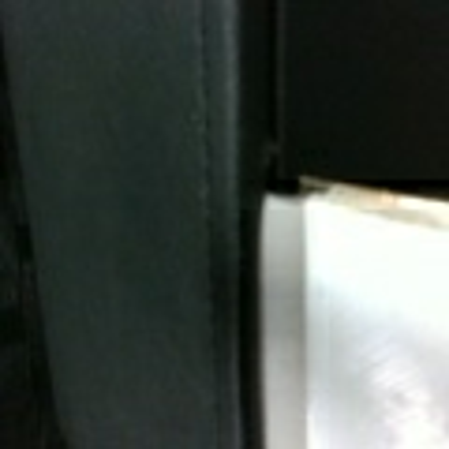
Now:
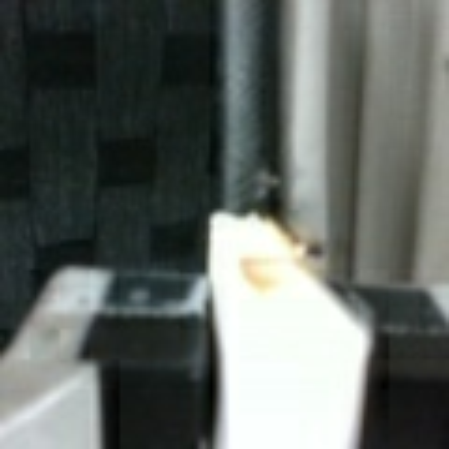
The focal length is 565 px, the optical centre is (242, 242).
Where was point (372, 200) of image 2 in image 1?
hidden
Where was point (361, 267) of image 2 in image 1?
hidden
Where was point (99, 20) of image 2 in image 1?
out of view
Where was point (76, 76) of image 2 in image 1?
out of view
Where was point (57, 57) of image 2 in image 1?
out of view
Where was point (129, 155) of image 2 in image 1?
out of view
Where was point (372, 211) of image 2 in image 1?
hidden
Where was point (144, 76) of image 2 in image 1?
out of view
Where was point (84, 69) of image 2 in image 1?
out of view
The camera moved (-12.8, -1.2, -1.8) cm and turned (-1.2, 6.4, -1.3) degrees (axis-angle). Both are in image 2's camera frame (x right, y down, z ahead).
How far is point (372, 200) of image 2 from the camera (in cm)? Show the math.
Same point in image 1: hidden, so can't triangulate
Depth: about 23.6 cm
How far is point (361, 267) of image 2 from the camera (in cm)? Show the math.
Same point in image 1: hidden, so can't triangulate
Depth: about 24.8 cm
